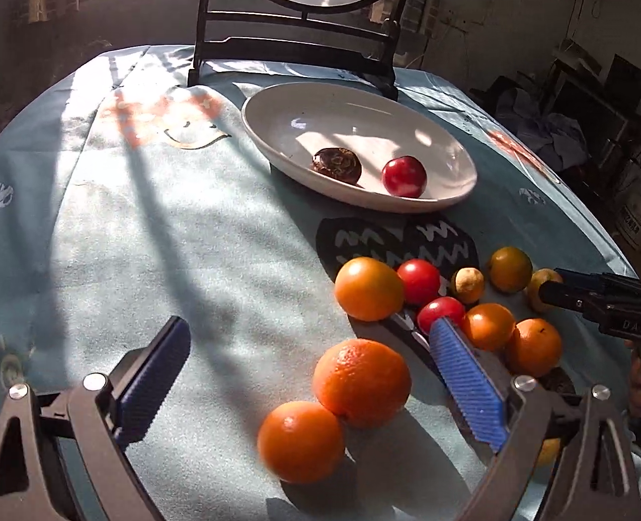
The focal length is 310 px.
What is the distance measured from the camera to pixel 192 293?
6.81 inches

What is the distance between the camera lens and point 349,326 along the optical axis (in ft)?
0.61

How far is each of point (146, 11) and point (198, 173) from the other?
999mm

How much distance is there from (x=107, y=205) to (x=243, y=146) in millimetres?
145

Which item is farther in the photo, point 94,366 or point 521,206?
point 521,206

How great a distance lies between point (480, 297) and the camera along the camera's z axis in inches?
8.27

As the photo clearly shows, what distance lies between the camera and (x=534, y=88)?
1128 mm

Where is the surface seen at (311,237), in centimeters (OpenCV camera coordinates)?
(-0.7, -1.7, 22.8)

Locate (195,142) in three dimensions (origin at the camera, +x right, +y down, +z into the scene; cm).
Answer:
(-12.3, -11.5, 27.2)

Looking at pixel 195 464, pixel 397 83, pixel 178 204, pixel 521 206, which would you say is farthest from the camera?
pixel 397 83

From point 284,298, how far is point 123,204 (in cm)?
14.3

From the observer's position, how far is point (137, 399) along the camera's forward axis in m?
0.07

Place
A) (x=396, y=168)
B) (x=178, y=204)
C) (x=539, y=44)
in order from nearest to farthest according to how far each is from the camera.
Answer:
(x=178, y=204), (x=396, y=168), (x=539, y=44)

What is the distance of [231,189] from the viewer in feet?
0.79

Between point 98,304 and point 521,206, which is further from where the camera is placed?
point 521,206

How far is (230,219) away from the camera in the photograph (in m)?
0.22

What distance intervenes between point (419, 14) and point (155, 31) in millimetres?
948

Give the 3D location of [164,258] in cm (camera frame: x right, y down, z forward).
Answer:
(-10.0, 0.0, 18.2)

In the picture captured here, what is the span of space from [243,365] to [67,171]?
0.756 ft

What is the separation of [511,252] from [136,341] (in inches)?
10.89

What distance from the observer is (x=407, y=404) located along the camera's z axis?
0.521 feet

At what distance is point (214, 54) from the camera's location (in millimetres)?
410
